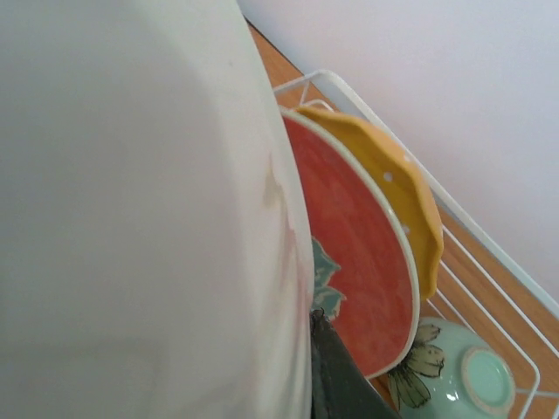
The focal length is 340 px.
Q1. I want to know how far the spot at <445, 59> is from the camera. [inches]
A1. 15.3

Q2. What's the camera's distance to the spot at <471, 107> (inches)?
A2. 15.5

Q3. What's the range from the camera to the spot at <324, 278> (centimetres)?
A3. 24.6

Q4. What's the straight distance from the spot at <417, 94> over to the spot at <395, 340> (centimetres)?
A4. 34.0

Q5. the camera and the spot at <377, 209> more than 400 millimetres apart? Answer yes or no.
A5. No

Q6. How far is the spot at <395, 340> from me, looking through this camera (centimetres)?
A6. 20.2

